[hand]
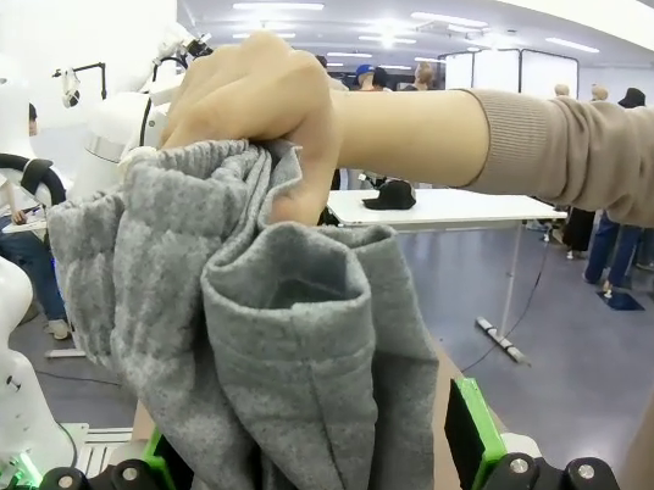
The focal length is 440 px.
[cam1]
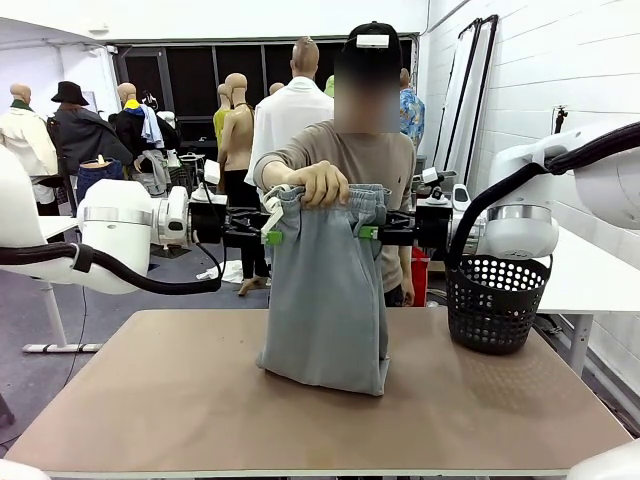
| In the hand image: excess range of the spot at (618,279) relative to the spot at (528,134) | 2.58 meters |
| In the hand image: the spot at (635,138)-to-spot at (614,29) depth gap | 3.70 meters |
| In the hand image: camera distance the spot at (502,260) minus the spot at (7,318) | 3.14 meters |
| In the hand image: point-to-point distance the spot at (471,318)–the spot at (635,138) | 2.57 meters |
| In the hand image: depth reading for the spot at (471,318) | 2.74 meters |
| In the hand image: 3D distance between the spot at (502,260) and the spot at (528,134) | 3.67 meters |
